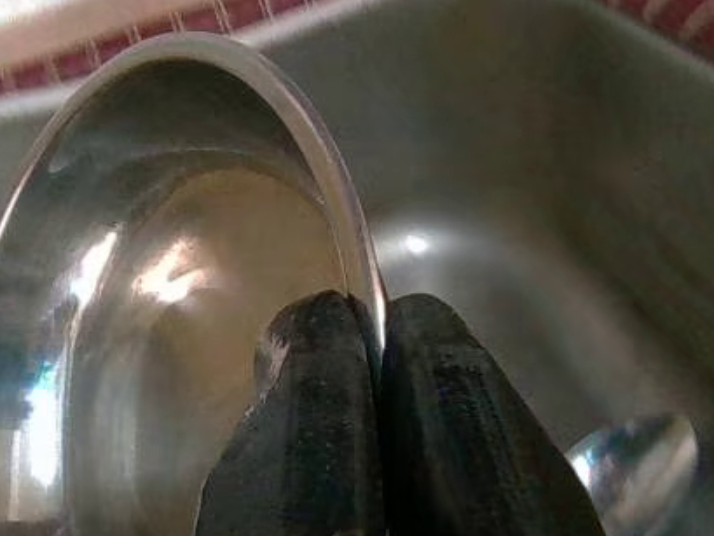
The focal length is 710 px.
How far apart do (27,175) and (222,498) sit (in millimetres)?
145

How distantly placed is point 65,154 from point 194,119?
42 mm

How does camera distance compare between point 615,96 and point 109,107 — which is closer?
point 109,107

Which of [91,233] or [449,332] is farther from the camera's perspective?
[91,233]

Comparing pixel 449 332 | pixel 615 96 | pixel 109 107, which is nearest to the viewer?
pixel 449 332

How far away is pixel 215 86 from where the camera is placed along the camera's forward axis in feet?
0.456

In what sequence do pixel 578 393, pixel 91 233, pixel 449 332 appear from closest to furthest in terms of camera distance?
pixel 449 332 → pixel 91 233 → pixel 578 393

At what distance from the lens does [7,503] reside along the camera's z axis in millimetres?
188

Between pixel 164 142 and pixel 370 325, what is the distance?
0.326 ft

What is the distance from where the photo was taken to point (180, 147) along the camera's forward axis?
0.167 m

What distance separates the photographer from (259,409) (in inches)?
2.88

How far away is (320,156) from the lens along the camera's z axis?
101 millimetres

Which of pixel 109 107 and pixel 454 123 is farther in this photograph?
pixel 454 123

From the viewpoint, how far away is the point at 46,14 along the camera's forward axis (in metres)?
0.337

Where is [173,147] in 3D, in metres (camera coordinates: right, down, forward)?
(-0.045, -0.029, 0.168)

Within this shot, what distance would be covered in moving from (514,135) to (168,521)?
0.747ft

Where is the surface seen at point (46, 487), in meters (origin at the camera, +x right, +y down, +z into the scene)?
(-0.088, 0.062, 0.191)

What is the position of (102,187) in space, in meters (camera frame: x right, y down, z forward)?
(-0.068, -0.021, 0.182)

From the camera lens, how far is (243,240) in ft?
0.542

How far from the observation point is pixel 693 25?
0.754 feet

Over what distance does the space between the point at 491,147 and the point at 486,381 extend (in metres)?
0.271

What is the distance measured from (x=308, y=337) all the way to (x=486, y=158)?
27.1 cm

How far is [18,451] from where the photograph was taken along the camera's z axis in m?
0.192
